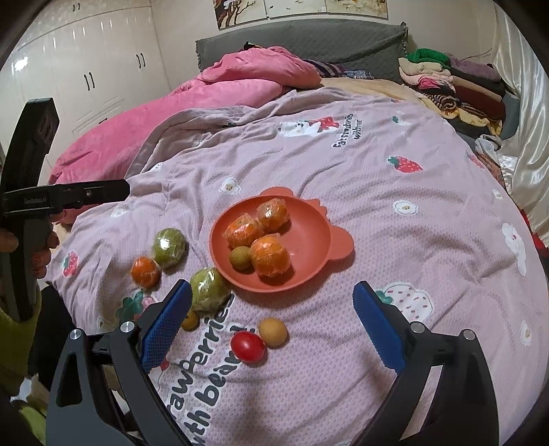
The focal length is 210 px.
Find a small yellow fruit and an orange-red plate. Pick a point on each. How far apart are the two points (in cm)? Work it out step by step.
Small yellow fruit: at (273, 332), depth ≈ 16.7 cm
Orange-red plate: at (311, 240), depth ≈ 23.8 cm
Difference across the image ≈ 8.8 cm
Depth difference = 23.8 − 16.7 = 7.1 cm
Distance = √(difference across the image² + depth difference²) = √(8.8² + 7.1²) = 11.3 cm
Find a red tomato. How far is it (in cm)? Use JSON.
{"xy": [246, 345], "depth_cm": 15.8}
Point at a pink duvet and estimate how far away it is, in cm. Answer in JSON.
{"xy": [254, 76], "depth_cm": 76.3}
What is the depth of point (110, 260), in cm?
25.1
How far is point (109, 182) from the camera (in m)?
0.13
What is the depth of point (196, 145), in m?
0.48
